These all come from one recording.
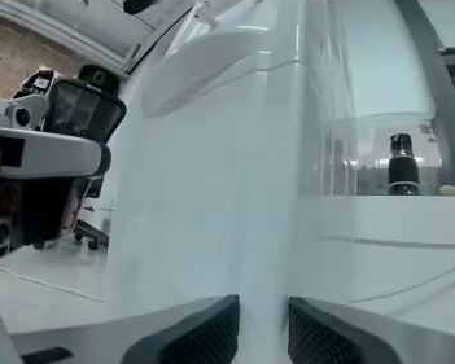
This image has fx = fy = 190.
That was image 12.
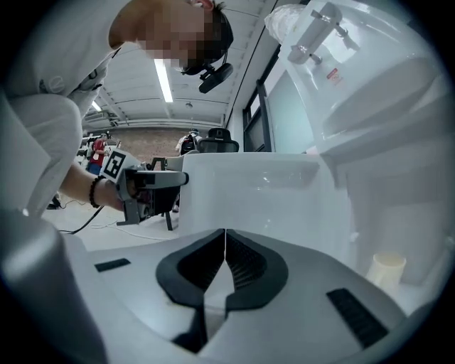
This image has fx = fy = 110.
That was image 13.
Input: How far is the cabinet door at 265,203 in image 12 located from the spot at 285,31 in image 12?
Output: Around 13.9 centimetres.
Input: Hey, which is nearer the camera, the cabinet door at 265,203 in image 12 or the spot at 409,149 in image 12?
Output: That's the cabinet door at 265,203 in image 12.
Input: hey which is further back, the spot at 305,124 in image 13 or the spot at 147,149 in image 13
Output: the spot at 147,149 in image 13
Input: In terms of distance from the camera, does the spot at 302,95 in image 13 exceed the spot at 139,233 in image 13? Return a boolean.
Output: false
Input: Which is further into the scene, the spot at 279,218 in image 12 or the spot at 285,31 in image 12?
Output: The more distant is the spot at 285,31 in image 12.
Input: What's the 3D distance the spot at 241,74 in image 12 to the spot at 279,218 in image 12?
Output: I get 11.6 centimetres.
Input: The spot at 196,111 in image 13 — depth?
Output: About 276.6 centimetres from the camera.
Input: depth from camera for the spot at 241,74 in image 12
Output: 14.9 centimetres or so.
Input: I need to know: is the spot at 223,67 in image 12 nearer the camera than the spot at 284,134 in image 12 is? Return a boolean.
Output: false
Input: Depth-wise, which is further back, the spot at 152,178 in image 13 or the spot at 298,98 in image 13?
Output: The spot at 298,98 in image 13 is more distant.
